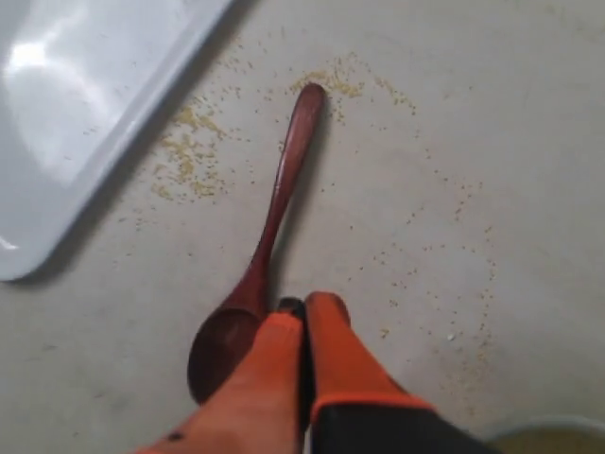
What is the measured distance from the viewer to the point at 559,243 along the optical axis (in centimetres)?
23.6

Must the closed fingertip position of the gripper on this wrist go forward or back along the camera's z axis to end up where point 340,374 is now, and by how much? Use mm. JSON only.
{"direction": "back", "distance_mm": 39}

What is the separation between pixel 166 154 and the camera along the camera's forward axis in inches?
10.38

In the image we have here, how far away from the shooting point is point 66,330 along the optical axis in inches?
10.27

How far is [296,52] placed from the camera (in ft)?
0.867

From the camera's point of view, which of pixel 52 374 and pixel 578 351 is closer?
pixel 578 351

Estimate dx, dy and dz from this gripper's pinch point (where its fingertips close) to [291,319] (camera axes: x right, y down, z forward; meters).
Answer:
(-0.004, -0.009, -0.018)

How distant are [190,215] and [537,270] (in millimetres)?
183

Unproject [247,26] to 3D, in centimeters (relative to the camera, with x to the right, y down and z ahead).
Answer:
(-3.1, -10.4, 27.0)

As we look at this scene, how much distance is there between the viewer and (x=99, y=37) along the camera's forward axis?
0.913 feet

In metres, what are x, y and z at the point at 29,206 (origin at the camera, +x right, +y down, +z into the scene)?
(-0.155, 0.000, 0.269)

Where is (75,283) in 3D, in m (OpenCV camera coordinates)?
(-0.126, 0.043, 0.263)

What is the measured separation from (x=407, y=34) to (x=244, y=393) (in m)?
0.232

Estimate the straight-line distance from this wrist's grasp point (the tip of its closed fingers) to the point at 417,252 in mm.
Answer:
137

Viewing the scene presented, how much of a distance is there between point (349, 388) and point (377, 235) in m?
0.174

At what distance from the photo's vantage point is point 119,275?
259mm

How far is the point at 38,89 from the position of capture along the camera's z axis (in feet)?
0.913

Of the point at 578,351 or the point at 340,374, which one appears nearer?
the point at 340,374

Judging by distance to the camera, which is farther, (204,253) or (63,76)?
(63,76)

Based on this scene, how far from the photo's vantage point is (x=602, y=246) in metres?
0.234

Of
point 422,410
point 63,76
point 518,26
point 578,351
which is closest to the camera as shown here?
point 422,410

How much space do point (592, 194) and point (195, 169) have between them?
208 mm

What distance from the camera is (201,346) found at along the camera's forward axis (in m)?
0.241

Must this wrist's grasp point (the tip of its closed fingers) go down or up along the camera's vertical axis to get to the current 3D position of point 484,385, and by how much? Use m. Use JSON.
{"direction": "down", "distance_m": 0.055}

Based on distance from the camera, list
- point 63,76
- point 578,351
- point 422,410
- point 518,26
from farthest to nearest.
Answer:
point 63,76 > point 518,26 > point 578,351 > point 422,410

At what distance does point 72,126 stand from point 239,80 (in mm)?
101

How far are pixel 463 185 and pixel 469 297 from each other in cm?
5.7
